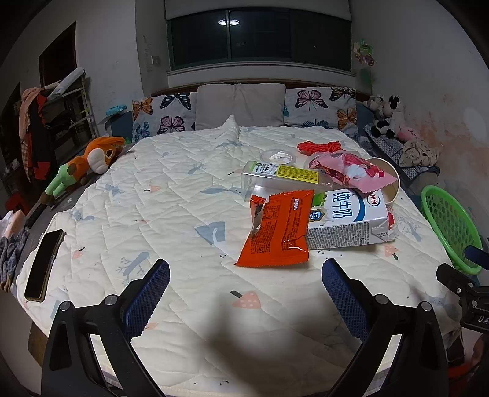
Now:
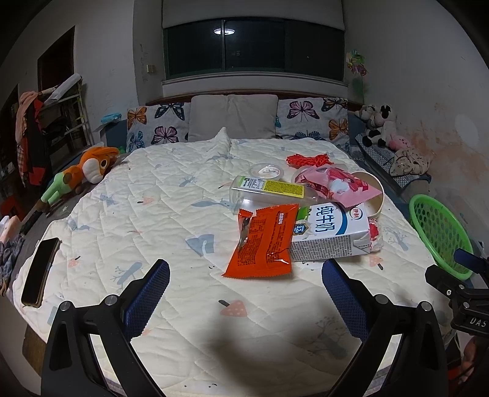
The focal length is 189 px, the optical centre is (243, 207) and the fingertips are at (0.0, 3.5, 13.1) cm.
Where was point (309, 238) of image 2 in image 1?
[326, 225]
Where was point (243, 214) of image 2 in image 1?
[256, 200]
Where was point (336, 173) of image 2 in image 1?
[351, 158]
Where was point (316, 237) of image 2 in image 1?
[333, 224]
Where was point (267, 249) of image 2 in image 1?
[282, 237]
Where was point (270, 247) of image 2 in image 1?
[285, 234]
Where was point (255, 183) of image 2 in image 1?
[267, 168]
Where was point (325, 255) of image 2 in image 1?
[342, 243]
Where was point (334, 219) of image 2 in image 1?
[351, 205]
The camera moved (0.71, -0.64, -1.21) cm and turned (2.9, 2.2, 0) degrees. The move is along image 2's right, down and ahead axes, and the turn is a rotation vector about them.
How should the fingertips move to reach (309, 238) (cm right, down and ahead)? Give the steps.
Match in image 1: (326, 225)
Lens distortion: small
Without the rotation = (326, 225) rotated by (-2.9, -2.2, 0) degrees = (318, 234)
Shift in x = 318 - 309 = 9 px, too small to triangulate
Estimated depth ≈ 20.2 cm
Right of the camera ≈ 7.4 cm
Down from the camera ≈ 3.5 cm
Offset = (right, down, depth) - fingertips = (7.4, 3.5, 20.2) - (0.0, 3.5, 13.1) = (7.4, 0.0, 7.1) cm
Between the fingers? no
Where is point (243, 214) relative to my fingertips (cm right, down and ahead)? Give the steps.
Match in image 1: (256, 200)
Lens distortion: small
Without the rotation = (256, 200) rotated by (-2.9, -2.2, 0) degrees = (249, 210)
Shift in x = 249 - 243 = 6 px, too small to triangulate
Estimated depth ≈ 27.7 cm
Right of the camera = (x - centre x) * depth / focal length = (243 - 243) * 27.7 / 189 = 0.0 cm
Down from the camera = (y - centre y) * depth / focal length = (214 - 207) * 27.7 / 189 = 1.0 cm
Offset = (right, down, depth) - fingertips = (0.0, 1.0, 27.7) - (0.0, 3.5, 13.1) = (0.0, -2.5, 14.6) cm
Between the fingers? no
